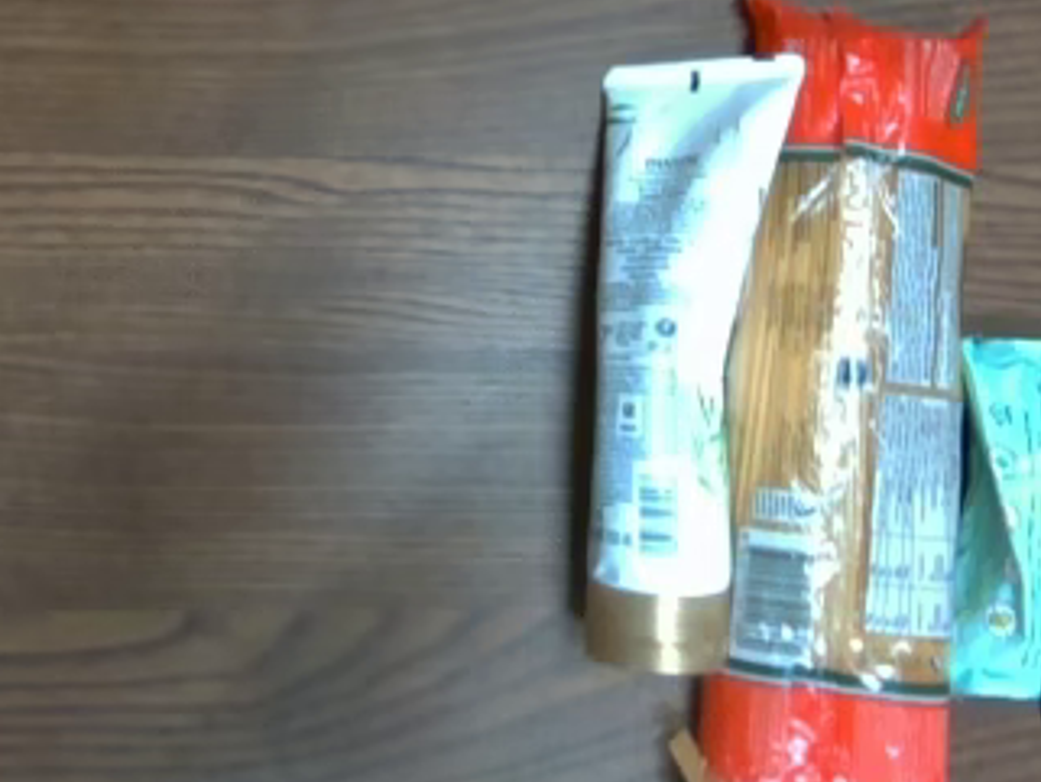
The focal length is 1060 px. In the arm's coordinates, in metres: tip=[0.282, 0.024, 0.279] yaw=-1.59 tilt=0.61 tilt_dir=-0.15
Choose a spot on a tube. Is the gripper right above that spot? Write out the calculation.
Tube: pixel (698, 115)
Spot straight below the gripper: (399, 477)
Error right in the picture ≈ 0.102 m
Error up in the picture ≈ 0.129 m
Picture right, in the arm's axes = (cos(yaw), sin(yaw)) = (cos(-1.59), sin(-1.59)) = (-0.019, -1.000)
Picture up, in the arm's axes = (-sin(yaw), cos(yaw)) = (1.000, -0.019)
Move = error right × picture right + error up × picture up = 0.102 × (-0.019, -1.000) + 0.129 × (1.000, -0.019) = (0.127, -0.104) m
Target = tip + move = (0.282, 0.024) + (0.127, -0.104) = (0.409, -0.080) m
Length of the move = √(0.127² + (-0.104)²) = 0.164 m
Lined up (within 0.02 m)? 0.164 ≥ 0.02, so no
